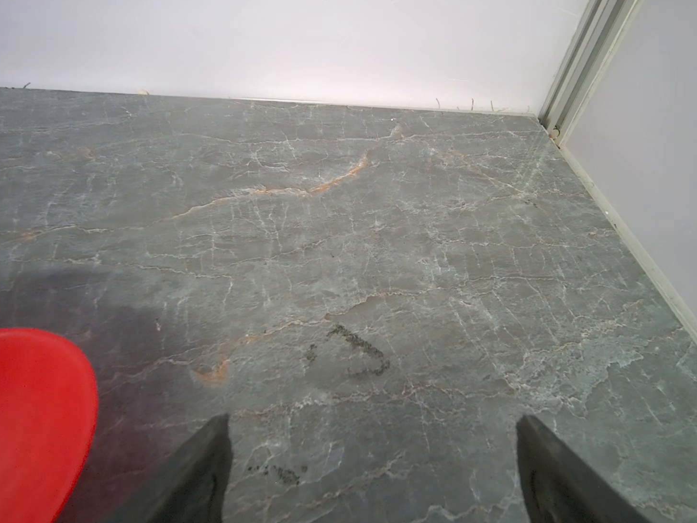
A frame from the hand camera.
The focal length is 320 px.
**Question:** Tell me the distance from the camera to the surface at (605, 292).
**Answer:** About 22.3cm

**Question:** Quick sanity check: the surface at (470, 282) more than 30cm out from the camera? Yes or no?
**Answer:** No

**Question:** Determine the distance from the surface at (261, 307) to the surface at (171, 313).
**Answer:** About 5.5cm

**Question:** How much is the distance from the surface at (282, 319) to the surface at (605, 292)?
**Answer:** About 23.1cm

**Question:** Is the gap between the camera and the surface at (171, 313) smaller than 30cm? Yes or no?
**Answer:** Yes

